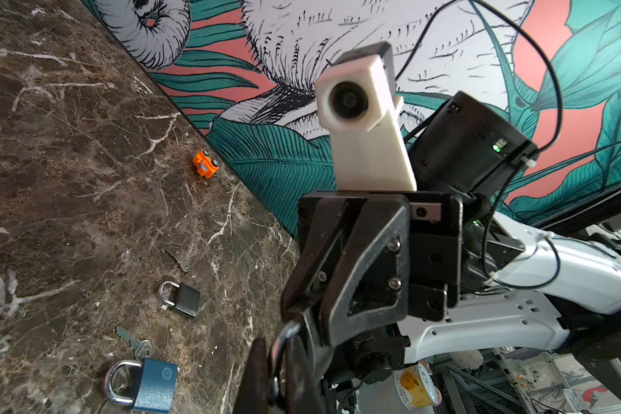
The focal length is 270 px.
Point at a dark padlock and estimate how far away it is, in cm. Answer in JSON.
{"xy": [186, 302], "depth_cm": 31.0}
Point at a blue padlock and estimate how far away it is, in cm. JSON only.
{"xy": [154, 376], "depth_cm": 24.4}
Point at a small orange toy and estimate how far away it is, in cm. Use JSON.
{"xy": [206, 164], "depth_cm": 46.5}
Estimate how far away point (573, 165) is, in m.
0.535
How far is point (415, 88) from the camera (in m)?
0.517
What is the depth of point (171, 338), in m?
0.288
